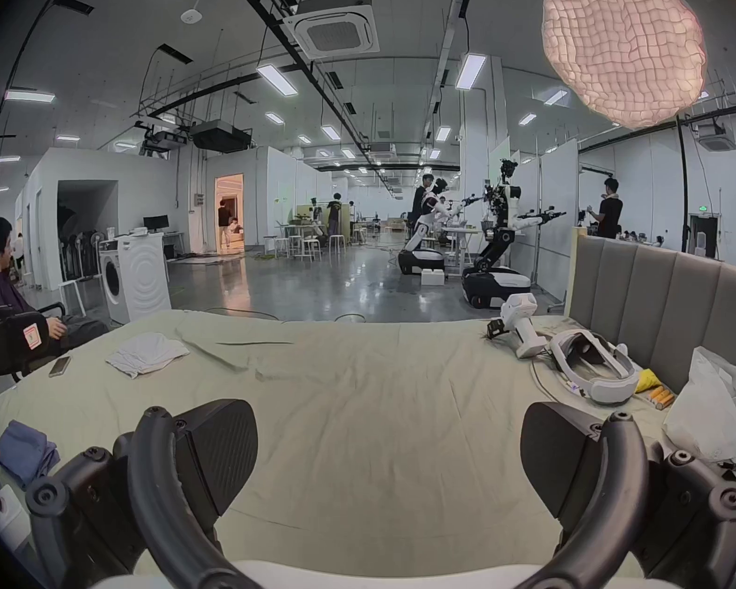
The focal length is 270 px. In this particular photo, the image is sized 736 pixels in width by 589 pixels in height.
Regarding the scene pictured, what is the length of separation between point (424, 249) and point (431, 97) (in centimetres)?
449.5

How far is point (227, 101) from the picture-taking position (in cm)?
514.7

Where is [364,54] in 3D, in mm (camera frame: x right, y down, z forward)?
(-231, -5583, 4514)

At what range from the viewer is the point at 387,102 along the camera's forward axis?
6062mm

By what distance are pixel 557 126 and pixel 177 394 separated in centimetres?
881.5

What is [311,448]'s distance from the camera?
16.58 inches

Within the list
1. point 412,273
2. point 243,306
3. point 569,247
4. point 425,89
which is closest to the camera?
point 569,247

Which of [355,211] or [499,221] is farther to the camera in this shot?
[355,211]

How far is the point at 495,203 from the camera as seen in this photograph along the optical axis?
236.9cm

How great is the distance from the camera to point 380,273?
4.219 m

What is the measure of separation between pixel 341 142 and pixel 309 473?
8062mm

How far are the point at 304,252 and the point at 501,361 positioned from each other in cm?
565.5

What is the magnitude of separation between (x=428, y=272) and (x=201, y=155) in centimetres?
731.3

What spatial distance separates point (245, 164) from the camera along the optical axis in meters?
6.362

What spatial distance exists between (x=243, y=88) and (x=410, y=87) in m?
4.329

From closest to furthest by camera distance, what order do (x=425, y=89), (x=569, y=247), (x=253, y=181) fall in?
1. (x=569, y=247)
2. (x=425, y=89)
3. (x=253, y=181)

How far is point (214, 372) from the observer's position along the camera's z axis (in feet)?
2.089

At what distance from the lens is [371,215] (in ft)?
22.457

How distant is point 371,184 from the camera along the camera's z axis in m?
6.951

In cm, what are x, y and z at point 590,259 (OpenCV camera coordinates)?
(82.4, -11.9, 74.8)

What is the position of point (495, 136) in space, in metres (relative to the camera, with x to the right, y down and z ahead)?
(2.872, -3.610, 4.853)

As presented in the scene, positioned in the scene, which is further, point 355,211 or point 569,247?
point 355,211

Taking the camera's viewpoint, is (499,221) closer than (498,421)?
No
